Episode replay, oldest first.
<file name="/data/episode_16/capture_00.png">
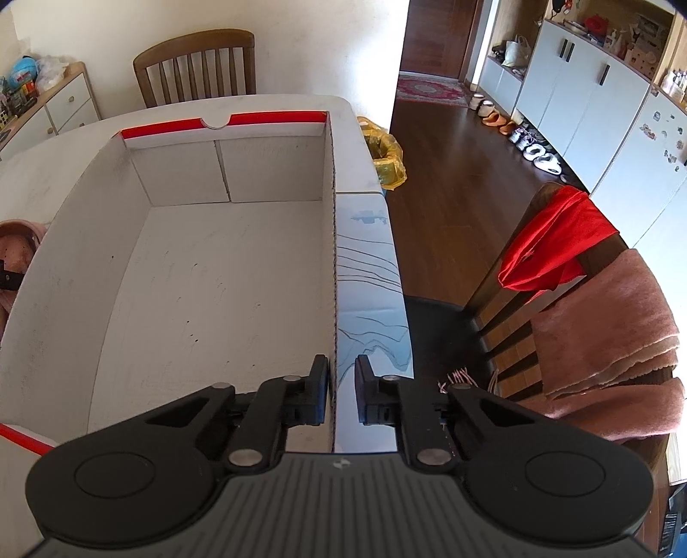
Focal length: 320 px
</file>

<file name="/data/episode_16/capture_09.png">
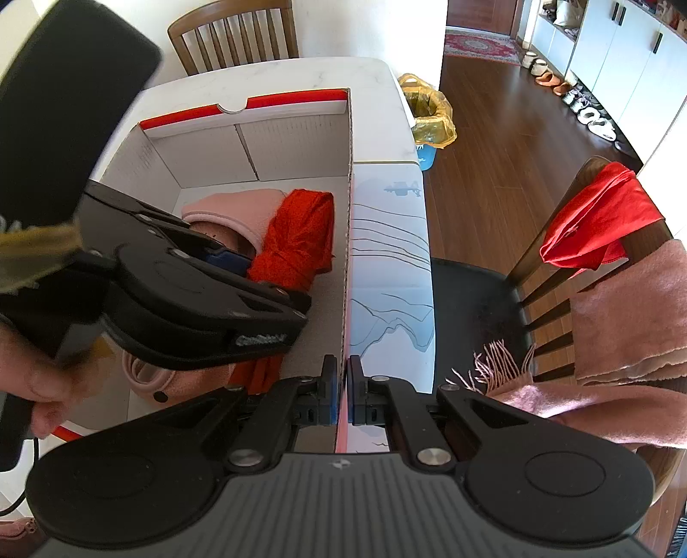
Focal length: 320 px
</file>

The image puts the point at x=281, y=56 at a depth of 96.0 cm.
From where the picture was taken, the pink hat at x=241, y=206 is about 24.8 cm away.
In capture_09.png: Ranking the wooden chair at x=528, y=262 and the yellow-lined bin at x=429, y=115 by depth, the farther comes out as the yellow-lined bin.
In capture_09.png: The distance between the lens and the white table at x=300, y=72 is 43.6 cm.
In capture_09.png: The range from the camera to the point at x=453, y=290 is 60.4 cm.
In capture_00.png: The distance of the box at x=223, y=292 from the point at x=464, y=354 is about 49.1 cm.
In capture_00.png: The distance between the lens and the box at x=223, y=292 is 27.1 cm.
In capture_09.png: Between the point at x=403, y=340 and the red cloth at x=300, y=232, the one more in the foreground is the red cloth at x=300, y=232.
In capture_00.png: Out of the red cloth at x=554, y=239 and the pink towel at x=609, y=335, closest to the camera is the pink towel.
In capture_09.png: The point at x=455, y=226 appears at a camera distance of 117.1 cm.
